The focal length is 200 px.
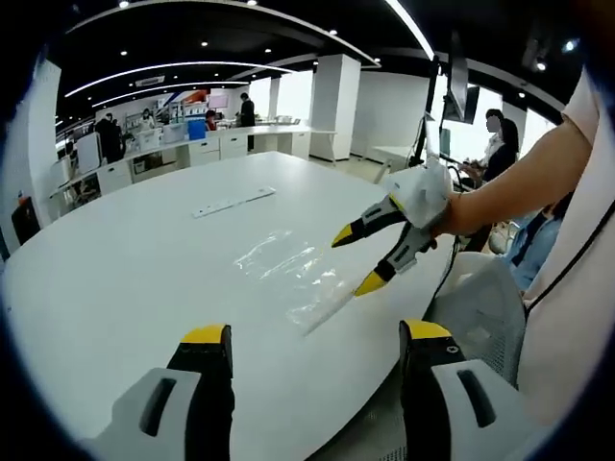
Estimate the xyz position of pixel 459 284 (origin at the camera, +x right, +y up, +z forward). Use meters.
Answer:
(0.273, -0.100, 0.300)

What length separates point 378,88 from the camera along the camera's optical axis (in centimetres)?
383.2

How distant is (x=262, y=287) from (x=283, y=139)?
310.2 centimetres

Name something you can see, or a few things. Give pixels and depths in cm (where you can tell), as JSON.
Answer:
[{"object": "clear plastic zip bag", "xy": [293, 274]}, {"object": "white strip", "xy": [233, 203], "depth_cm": 59.6}, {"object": "white table", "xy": [144, 259], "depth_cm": 33.8}, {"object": "grey mesh chair", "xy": [476, 307]}]

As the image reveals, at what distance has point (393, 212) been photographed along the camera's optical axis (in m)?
0.27

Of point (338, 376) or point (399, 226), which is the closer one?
point (338, 376)

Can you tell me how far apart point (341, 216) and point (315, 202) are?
0.361ft

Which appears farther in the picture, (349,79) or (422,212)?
(349,79)

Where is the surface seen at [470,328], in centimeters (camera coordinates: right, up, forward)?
(21.8, -13.6, 19.6)

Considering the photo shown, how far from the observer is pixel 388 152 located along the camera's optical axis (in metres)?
2.11

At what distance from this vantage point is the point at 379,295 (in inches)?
13.76

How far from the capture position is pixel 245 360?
223 millimetres

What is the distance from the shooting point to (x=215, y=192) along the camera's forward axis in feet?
2.15

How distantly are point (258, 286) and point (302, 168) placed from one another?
0.76m

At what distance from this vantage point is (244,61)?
152.10 inches

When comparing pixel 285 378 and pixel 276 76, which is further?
pixel 276 76

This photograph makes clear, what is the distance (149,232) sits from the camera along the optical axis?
41.9 centimetres

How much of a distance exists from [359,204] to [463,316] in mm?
514
